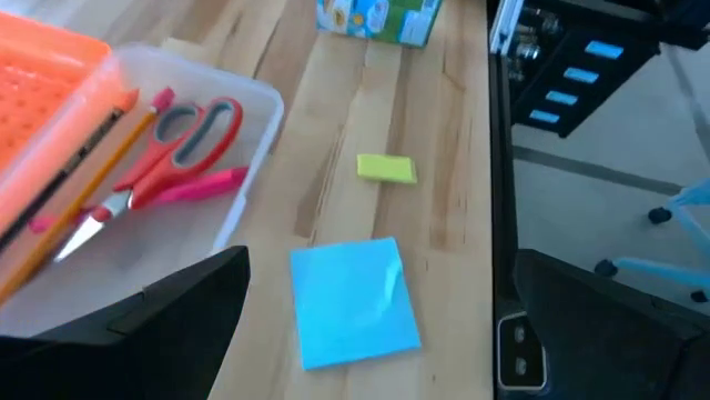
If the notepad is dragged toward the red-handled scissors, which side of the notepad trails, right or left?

right

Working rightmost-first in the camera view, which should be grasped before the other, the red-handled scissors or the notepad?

the notepad

